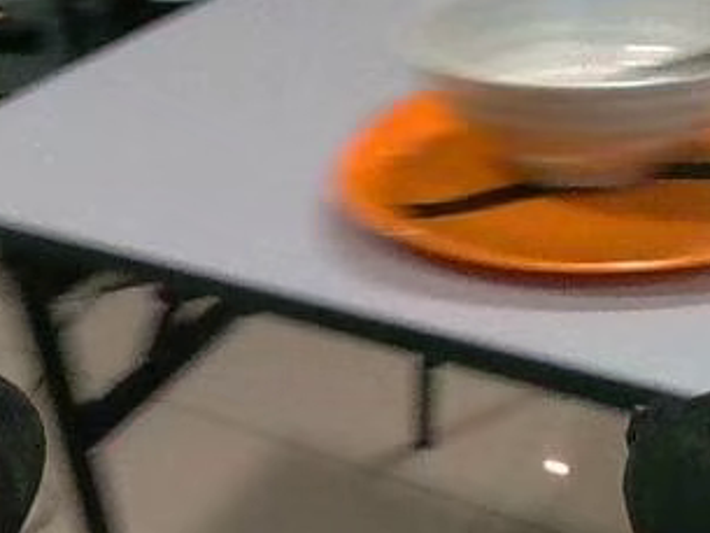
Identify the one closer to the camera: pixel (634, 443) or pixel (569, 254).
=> Going with pixel (634, 443).
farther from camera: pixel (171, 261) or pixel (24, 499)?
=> Pixel (171, 261), it's more distant.
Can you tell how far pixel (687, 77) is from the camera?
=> It's about 0.36 meters away.
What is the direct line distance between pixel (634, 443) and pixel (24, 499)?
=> My estimate is 0.06 meters.
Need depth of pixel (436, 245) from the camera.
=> Around 0.38 meters.
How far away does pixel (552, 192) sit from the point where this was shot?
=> Around 0.42 meters.
